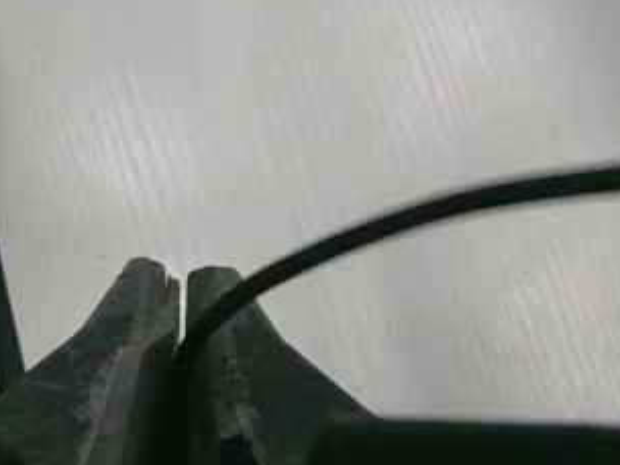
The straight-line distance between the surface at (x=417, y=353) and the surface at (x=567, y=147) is 8 cm.
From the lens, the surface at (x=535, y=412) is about 28 cm away.
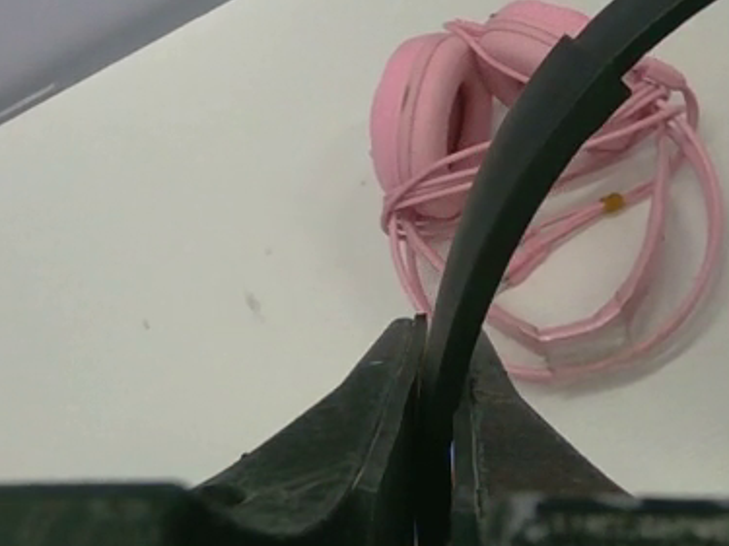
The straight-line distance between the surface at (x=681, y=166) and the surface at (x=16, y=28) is 51 cm.
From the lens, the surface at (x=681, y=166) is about 47 cm away.
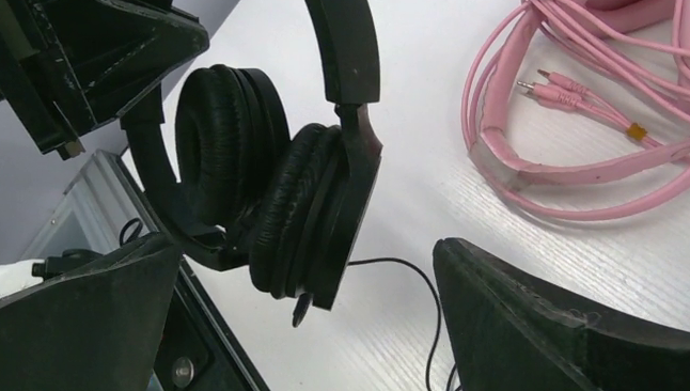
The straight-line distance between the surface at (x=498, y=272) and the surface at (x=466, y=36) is 38 cm.
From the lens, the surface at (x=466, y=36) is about 44 cm away.
